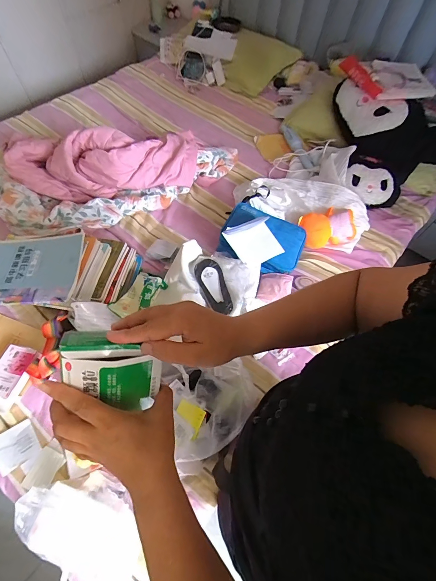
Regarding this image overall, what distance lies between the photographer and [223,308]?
0.86 metres

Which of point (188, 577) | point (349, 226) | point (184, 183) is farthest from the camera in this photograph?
point (184, 183)

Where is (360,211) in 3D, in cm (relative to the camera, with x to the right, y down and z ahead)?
(53.0, -29.4, 106.1)

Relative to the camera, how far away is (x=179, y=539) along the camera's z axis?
26.0 centimetres

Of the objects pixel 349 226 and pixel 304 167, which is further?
pixel 304 167

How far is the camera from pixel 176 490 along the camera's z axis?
11.17 inches

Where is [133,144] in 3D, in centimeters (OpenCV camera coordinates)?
(-30.4, -52.7, 103.0)

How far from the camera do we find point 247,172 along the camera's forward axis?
4.074 feet

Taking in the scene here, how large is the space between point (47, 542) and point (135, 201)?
0.99m

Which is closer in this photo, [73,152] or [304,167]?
[73,152]

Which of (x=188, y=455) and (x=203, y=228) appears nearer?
(x=188, y=455)

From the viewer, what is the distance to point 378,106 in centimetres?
106.3

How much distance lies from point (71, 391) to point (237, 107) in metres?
1.63

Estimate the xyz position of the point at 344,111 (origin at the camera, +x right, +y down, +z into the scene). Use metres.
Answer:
(0.524, -0.740, 1.180)

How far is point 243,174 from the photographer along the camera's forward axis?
48.68 inches

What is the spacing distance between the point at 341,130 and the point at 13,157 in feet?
4.39

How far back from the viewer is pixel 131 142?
1039 millimetres

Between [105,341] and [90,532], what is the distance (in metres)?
0.63

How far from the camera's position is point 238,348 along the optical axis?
30.5 centimetres

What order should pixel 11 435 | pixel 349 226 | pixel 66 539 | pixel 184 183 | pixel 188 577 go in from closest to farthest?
pixel 188 577 → pixel 66 539 → pixel 11 435 → pixel 349 226 → pixel 184 183

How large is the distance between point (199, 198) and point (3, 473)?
1.04 m

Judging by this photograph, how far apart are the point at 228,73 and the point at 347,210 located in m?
1.22

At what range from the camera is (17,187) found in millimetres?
1014
